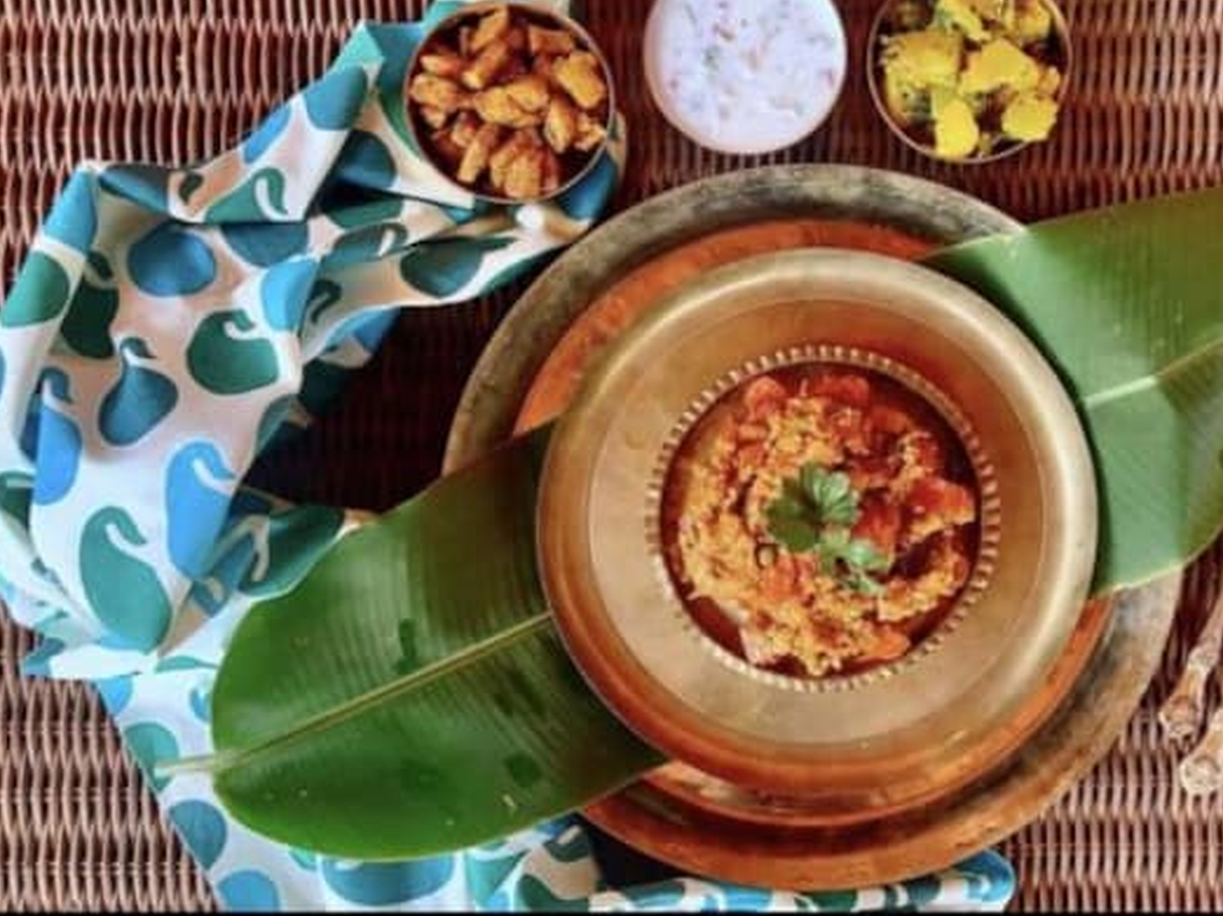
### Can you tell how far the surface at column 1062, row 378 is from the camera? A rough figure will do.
around 967 mm

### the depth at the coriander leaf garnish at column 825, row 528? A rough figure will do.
around 922 mm

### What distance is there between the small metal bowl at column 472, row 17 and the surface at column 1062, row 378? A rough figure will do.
around 256 mm

